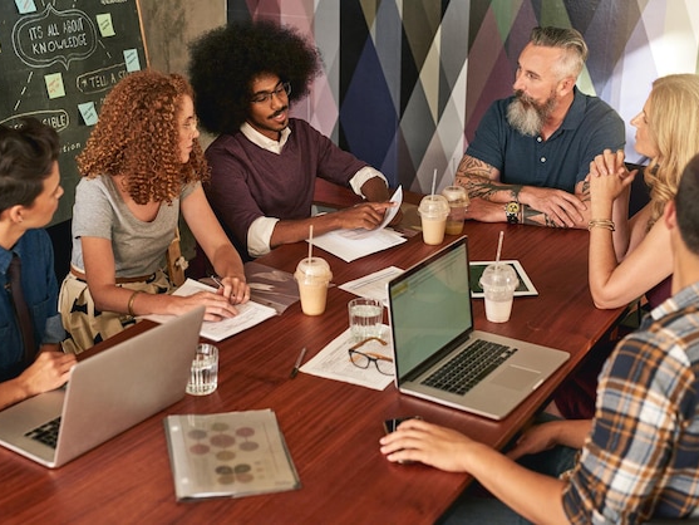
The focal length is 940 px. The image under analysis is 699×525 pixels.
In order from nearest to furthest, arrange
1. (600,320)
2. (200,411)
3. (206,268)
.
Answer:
(200,411), (600,320), (206,268)

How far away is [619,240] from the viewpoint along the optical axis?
2.75 metres

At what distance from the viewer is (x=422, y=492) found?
159 cm

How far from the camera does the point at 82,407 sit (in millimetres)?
1584

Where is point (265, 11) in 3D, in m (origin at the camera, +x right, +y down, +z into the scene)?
(-0.39, -1.16, 4.39)

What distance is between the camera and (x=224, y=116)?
3.17 meters

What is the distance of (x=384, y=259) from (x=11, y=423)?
120cm

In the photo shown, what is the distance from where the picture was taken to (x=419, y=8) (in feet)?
13.0

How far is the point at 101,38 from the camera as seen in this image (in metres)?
3.50

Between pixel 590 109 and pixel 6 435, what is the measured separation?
2227mm

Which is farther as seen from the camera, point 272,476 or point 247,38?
point 247,38

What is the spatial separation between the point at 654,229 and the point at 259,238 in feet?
3.82

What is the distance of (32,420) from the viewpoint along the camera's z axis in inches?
70.0

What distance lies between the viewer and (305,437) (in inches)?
69.0

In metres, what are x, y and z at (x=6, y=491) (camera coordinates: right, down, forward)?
(-0.57, 0.38, 1.57)

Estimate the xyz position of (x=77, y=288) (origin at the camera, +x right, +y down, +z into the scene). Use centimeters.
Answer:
(-78, 7, 268)

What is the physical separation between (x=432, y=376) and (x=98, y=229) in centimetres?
106

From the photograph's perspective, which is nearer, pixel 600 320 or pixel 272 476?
pixel 272 476

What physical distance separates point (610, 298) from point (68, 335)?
151 cm

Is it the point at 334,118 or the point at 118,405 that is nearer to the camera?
the point at 118,405

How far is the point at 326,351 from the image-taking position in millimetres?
2097

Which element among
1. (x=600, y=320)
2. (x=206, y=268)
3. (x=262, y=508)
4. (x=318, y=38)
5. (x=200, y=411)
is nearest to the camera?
(x=262, y=508)

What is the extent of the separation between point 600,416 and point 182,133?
1.61 metres
